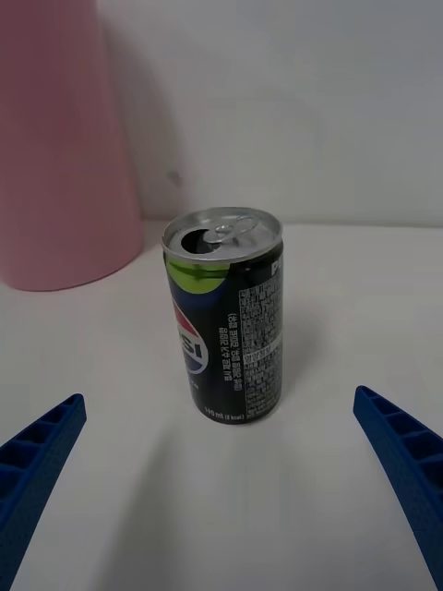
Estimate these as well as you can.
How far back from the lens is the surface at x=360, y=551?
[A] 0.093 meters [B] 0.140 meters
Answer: B
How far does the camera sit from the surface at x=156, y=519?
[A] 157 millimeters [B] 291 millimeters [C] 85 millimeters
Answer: A
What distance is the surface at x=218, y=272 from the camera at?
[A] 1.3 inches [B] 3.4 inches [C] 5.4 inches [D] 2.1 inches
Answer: C
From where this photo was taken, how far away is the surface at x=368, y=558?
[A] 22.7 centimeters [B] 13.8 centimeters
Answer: B
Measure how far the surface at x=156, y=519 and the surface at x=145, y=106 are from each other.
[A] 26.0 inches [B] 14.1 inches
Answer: B
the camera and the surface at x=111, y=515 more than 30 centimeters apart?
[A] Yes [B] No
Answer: B
